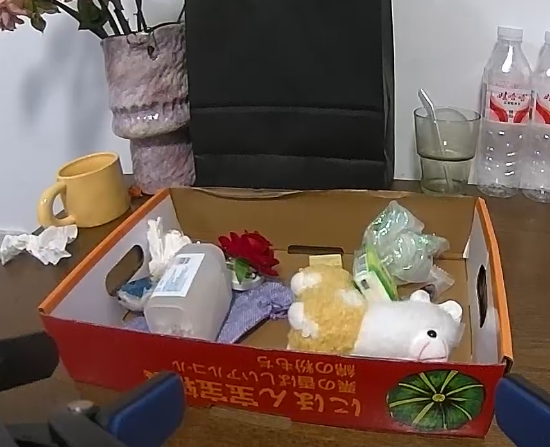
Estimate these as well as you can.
the depth at the point at 22,67, in inches? Number only.
Answer: 32.4
closer to camera: the point at 25,184 or the plush sheep at 392,325?
Answer: plush sheep at 392,325
Depth of the point at 520,189 minus depth of the point at 383,34, in inches? Number only.
Answer: 3.4
In the actual world, the point at 25,184 is how far from the plush sheep at 392,325, in inches? Number only.
Answer: 36.2
I'd like to know the distance between the point at 241,352 and the point at 383,34. In inches, please. Number only.
Answer: 15.1
Distance of the point at 25,45 from the lens, in inches? Number only.
Answer: 31.4
